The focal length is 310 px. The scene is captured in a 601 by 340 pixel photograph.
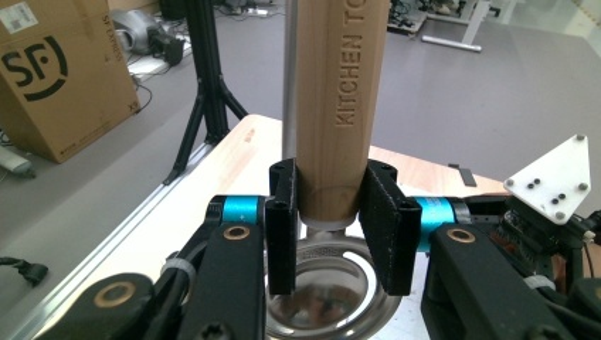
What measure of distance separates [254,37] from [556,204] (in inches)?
98.29

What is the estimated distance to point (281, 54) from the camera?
87.70 inches

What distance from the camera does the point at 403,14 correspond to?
274.7 centimetres

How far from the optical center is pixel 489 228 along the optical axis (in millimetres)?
320

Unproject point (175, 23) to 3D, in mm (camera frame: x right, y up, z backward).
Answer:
(-1031, 1205, -2508)

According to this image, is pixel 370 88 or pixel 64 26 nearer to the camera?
pixel 370 88

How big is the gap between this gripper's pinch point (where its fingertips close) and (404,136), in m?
1.611

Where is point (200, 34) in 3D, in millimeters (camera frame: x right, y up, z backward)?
(-368, 498, -1125)

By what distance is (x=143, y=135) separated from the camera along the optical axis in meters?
1.511

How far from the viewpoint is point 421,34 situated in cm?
271.0

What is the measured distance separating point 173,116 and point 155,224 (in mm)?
1320

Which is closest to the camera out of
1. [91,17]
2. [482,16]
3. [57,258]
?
[57,258]

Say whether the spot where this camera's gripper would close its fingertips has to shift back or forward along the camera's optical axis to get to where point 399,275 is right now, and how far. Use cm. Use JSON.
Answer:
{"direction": "back", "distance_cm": 3.2}

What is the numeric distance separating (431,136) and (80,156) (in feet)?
5.631

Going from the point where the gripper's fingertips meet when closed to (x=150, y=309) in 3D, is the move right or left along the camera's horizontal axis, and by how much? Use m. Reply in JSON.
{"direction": "left", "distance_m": 0.036}

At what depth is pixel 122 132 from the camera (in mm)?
1521

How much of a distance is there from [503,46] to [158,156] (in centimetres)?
292.4

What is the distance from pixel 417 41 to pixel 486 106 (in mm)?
1002

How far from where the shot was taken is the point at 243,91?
72.26 inches

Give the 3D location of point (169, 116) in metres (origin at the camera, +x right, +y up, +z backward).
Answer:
(-0.699, 0.283, -1.632)

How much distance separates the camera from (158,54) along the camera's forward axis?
2.026 meters

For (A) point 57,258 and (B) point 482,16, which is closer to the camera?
(A) point 57,258

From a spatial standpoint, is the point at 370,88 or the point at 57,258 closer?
the point at 370,88

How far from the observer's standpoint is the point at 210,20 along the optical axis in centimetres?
111.4

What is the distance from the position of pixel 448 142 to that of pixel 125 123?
1675 millimetres

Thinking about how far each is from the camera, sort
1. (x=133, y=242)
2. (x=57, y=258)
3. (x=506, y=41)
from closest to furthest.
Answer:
(x=133, y=242)
(x=57, y=258)
(x=506, y=41)

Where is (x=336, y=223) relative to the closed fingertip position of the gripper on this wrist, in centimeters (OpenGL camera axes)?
(0.3, -1.1, 0.4)
